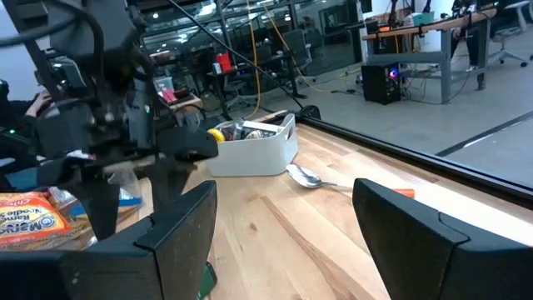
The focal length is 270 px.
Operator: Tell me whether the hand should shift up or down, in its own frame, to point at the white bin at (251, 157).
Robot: down
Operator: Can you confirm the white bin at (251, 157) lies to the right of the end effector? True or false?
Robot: False.
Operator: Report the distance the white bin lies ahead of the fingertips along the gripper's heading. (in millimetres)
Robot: 385
